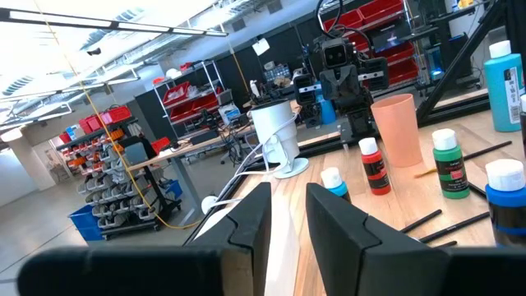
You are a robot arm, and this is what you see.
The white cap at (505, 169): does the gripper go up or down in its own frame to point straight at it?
down
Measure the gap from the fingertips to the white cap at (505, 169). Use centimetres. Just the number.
25.4
